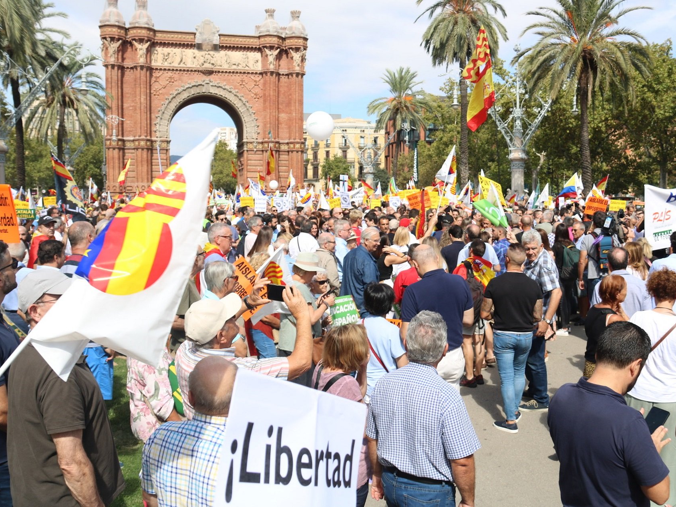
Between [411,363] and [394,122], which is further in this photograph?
[394,122]

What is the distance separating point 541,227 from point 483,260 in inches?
163

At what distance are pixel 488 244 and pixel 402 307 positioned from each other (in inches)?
141

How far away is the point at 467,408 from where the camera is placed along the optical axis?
7.18 m

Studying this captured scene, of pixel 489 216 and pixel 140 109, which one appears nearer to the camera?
pixel 489 216

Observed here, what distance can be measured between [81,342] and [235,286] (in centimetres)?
238

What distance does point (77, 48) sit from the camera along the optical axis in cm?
1912

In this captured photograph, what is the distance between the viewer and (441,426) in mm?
3334

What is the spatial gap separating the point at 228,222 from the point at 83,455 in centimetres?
1034

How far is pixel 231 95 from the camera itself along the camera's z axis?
46.2 m

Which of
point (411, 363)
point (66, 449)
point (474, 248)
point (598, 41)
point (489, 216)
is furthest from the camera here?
point (598, 41)

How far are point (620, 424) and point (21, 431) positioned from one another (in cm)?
283

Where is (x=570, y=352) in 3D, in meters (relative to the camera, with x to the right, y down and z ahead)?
(3.49, 1.48, 9.38)

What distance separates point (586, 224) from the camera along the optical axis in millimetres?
12229

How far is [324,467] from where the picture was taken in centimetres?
252

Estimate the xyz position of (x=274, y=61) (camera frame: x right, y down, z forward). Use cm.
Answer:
(-463, -1413, 4622)

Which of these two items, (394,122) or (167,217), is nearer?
(167,217)

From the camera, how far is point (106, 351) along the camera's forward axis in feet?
20.4

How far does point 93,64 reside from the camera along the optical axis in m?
24.5

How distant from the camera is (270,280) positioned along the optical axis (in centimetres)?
460

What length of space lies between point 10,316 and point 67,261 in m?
1.53

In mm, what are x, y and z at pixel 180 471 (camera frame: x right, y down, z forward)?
(-671, 926, 2681)

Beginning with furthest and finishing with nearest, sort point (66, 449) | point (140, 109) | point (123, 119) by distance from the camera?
point (140, 109), point (123, 119), point (66, 449)
